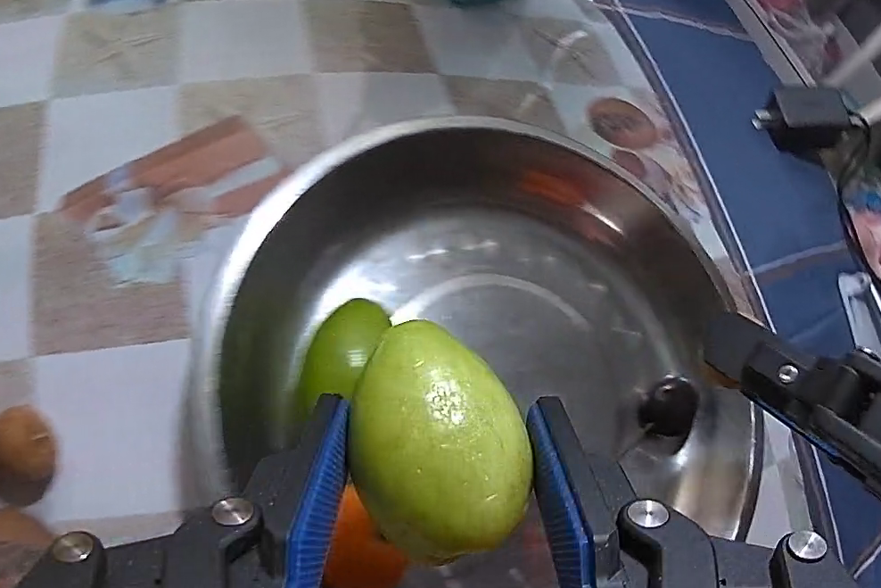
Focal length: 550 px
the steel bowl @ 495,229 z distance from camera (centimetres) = 24.9
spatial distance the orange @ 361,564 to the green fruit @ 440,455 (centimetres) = 7.6
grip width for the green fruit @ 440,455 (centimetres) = 3.8
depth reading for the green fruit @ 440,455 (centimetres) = 10.2
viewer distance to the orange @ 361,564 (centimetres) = 14.9
